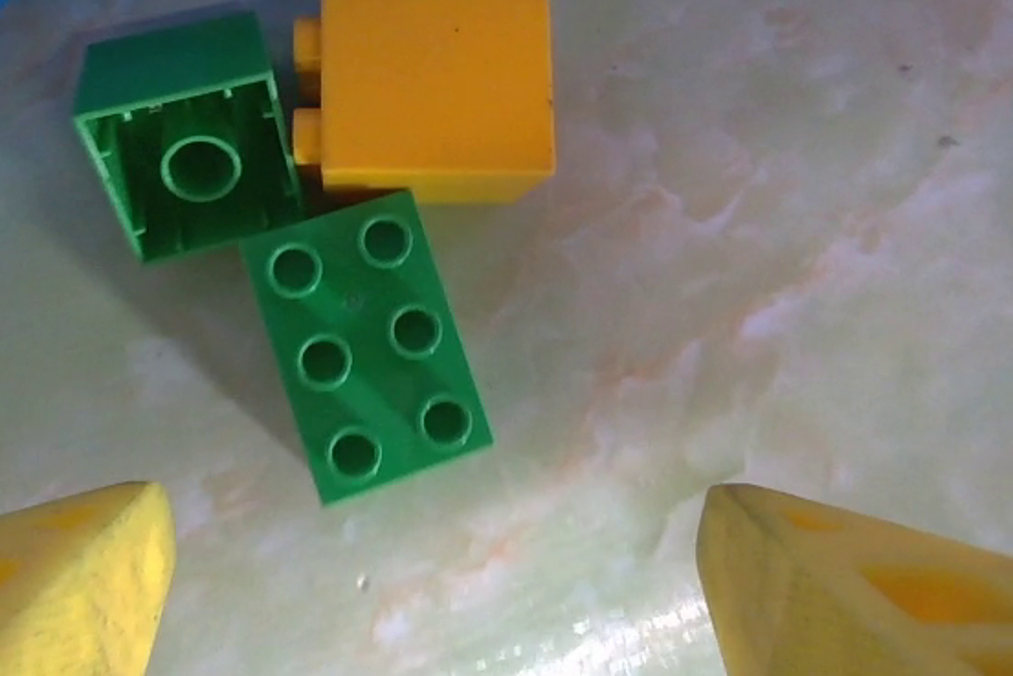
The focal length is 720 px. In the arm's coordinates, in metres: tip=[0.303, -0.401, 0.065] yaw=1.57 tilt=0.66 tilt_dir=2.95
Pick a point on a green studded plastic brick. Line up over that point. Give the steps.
Green studded plastic brick: at (366, 342)
Spot straight below the gripper: (410, 447)
Gap right in the image ≈ -0.008 m
Gap up in the image ≈ 0.017 m
Image right, in the arm's axes = (cos(yaw), sin(yaw)) = (cos(1.57), sin(1.57)) = (0.001, 1.000)
Image up, in the arm's axes = (-sin(yaw), cos(yaw)) = (-1.000, 0.001)
Move = gap right · image right + gap up · image up = -0.008 · (0.001, 1.000) + 0.017 · (-1.000, 0.001) = (-0.017, -0.008) m
Target = tip + move = (0.303, -0.401) + (-0.017, -0.008) = (0.286, -0.409) m
Length of the move = √((-0.017)² + (-0.008)²) = 0.019 m
Lined up to begin with (within 0.02 m)? 0.019 < 0.02, so yes
